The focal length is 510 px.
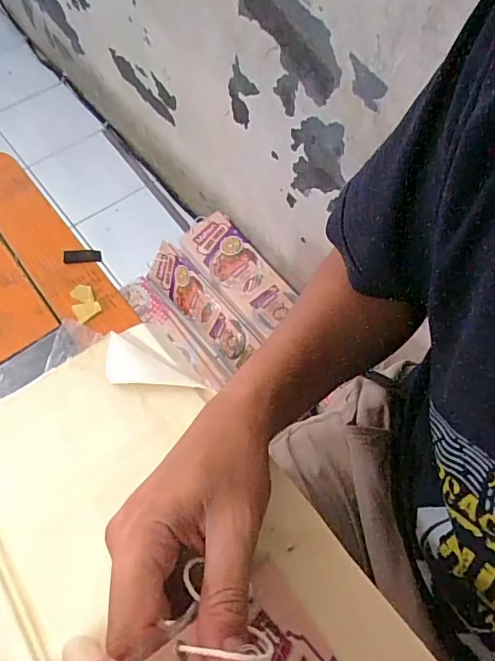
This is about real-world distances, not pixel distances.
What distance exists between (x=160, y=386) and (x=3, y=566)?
0.472 ft

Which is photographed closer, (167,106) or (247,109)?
(247,109)

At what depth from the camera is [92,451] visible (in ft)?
1.131

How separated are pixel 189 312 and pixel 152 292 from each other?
11.6cm

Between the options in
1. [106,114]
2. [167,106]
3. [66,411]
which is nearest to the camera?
[66,411]

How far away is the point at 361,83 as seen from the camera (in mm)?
656

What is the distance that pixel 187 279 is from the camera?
4.334ft

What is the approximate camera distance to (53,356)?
37.3 cm

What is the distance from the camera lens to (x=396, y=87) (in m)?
0.622

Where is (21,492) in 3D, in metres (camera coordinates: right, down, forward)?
(-0.147, 0.105, 0.330)

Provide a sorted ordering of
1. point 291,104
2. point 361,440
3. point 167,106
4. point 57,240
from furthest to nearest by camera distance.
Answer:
point 167,106, point 291,104, point 361,440, point 57,240

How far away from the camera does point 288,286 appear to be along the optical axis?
1223 mm

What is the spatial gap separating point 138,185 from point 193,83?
57.8 centimetres

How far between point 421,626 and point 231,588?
0.872 ft

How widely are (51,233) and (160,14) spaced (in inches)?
32.49

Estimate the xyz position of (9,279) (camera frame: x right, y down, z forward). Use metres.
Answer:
(-0.194, -0.042, 0.414)

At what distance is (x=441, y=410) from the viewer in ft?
1.147

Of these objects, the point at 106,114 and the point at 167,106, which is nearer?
the point at 167,106

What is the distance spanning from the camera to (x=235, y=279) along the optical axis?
1.252 m

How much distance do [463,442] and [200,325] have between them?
3.320ft

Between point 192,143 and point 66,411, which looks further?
point 192,143

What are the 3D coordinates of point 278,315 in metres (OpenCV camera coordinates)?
(0.074, -0.037, 1.200)

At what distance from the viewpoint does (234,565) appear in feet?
0.779
